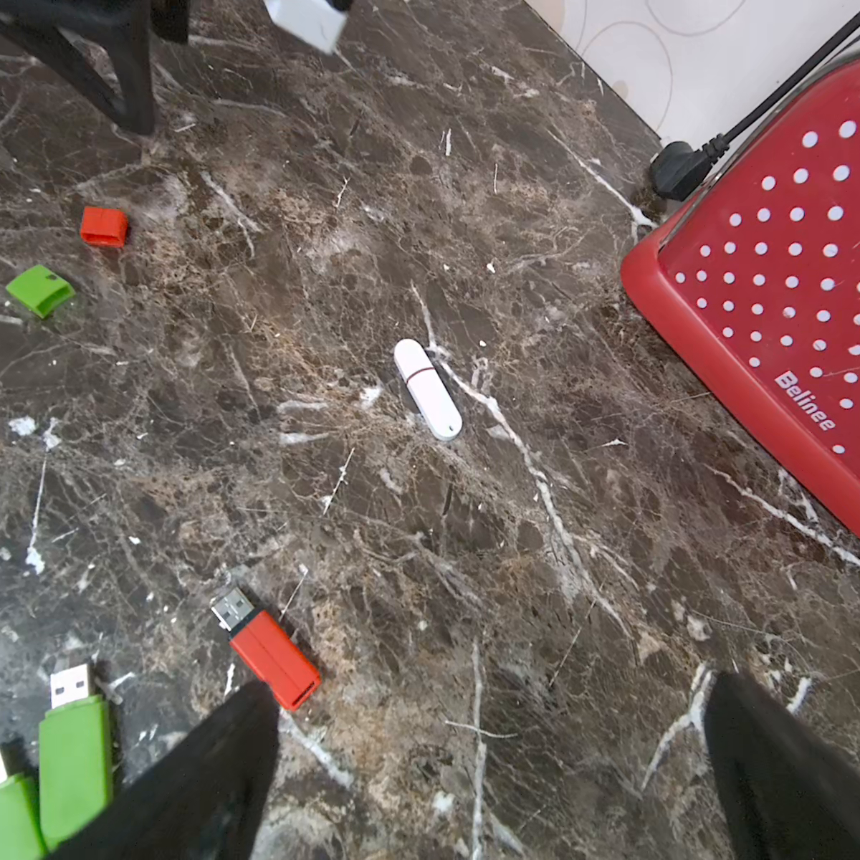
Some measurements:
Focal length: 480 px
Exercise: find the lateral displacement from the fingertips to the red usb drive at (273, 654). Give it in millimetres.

Left 95 mm

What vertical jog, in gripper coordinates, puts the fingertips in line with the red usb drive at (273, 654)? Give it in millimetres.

Down 82 mm

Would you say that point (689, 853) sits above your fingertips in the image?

No

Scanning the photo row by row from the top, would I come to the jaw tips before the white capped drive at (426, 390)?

No

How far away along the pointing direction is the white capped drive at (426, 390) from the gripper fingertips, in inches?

Approx. 7.3 in

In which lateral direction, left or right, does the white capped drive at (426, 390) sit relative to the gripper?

Left

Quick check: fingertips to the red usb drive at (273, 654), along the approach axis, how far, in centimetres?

Approx. 7.8 cm

